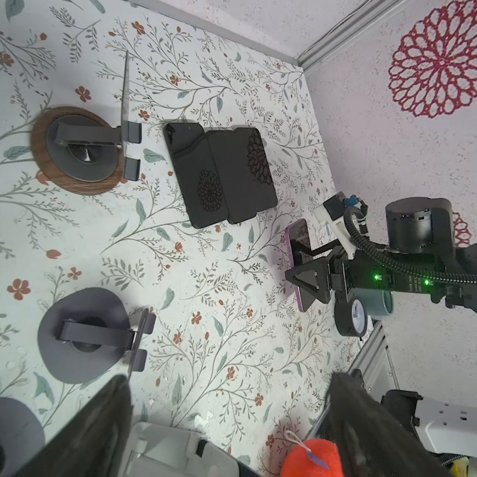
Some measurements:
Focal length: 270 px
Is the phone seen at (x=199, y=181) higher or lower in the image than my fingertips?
higher
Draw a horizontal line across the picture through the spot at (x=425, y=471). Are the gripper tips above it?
yes
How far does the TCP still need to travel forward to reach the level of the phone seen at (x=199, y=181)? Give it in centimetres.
33.1 centimetres
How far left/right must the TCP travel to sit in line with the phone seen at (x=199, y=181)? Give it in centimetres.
4.7 centimetres to the left
